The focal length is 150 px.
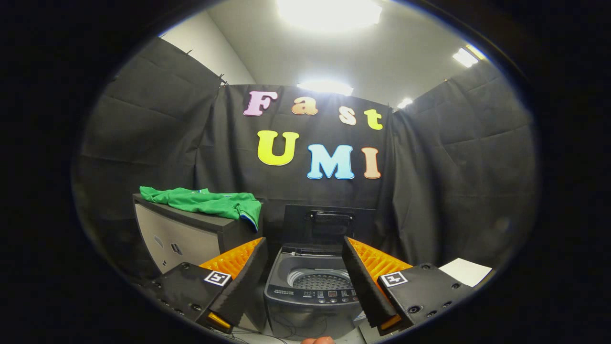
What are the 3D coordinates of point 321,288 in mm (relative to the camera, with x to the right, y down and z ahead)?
(43, 461, 393)

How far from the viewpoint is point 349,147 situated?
47.67 inches

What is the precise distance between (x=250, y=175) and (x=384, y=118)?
133.3 cm

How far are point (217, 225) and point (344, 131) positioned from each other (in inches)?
47.88

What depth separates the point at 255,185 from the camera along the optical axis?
108.9 cm

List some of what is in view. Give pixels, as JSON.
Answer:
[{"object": "pale side panel", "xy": [179, 239]}, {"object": "person", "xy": [319, 342]}]

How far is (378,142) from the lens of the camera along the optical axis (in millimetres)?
1242

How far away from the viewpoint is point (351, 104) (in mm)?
1279

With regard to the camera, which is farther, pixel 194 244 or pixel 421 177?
pixel 421 177

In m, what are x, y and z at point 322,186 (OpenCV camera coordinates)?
(0.094, 0.104, 1.158)

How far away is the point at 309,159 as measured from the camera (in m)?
1.18

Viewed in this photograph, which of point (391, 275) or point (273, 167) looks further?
point (273, 167)

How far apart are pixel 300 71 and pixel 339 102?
4.579ft

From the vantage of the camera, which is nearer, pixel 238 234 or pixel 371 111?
pixel 238 234

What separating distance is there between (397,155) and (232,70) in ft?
7.55

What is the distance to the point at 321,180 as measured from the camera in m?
1.17

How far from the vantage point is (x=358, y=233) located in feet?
1.78

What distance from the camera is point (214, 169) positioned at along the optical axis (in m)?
1.01
